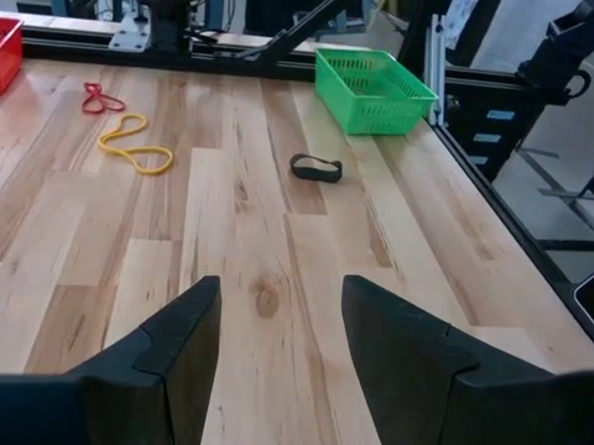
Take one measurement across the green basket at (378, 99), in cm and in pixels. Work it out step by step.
Real span ≈ 14.6 cm
Opposite edges: (317, 92), (431, 92)
Span in pixels = 431 − 317 = 114 px
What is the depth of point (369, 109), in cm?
46.8
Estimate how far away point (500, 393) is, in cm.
5.0
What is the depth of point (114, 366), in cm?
5.9
